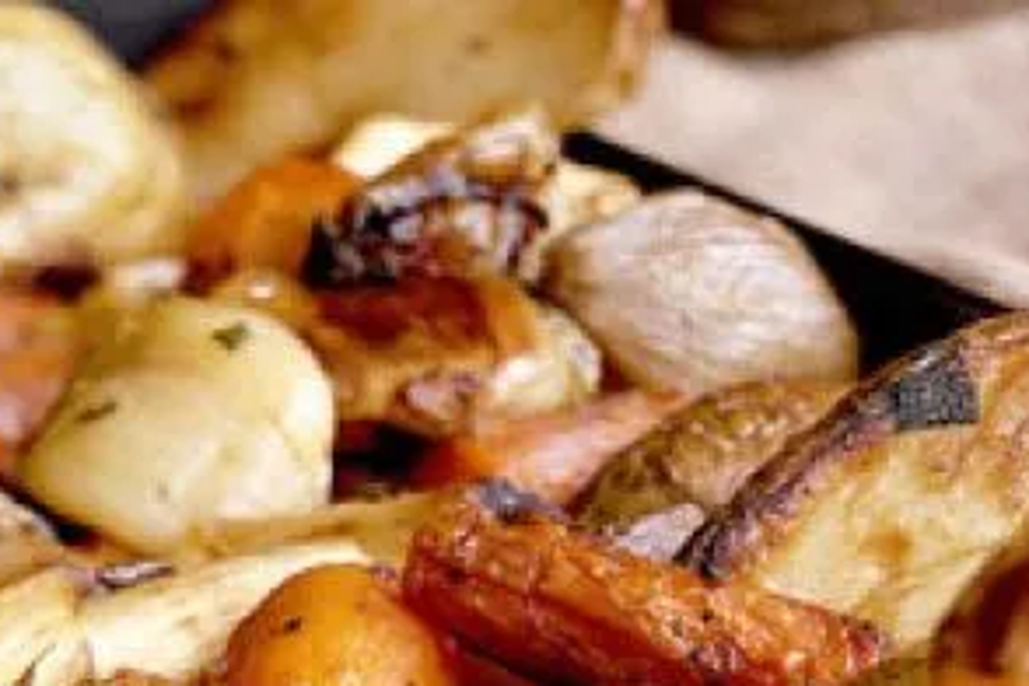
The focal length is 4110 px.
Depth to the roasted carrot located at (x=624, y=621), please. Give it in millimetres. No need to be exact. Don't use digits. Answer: Five hundred sixty-two millimetres.
